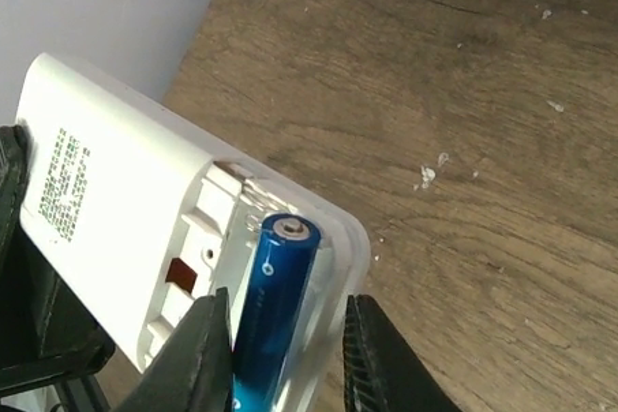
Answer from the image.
In image space, the end effector points at the blue battery at [291, 239] after moving up.
The z-distance from the camera to the blue battery at [291, 239] is 3 inches.
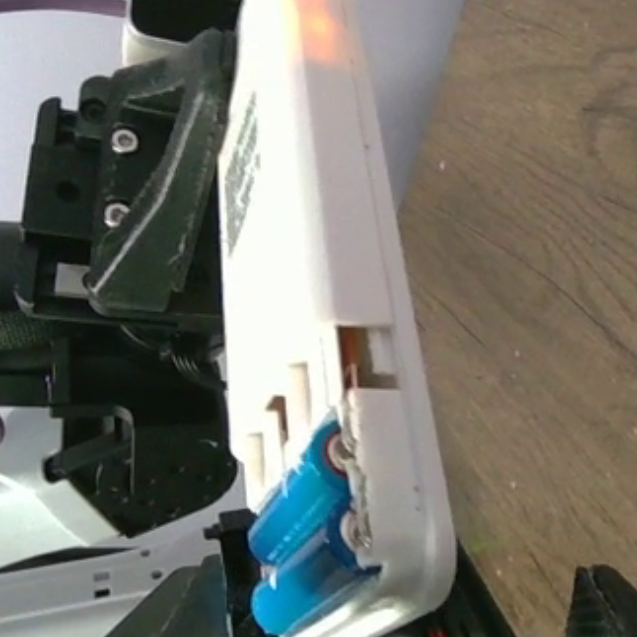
The z-distance from the camera to the blue battery at [322, 570] is 4 inches.
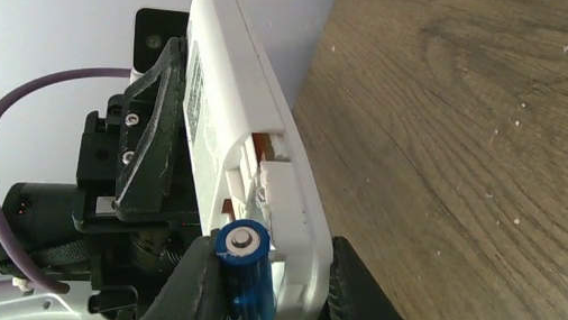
The z-distance from the camera to the blue battery at [243, 240] is 3 inches.
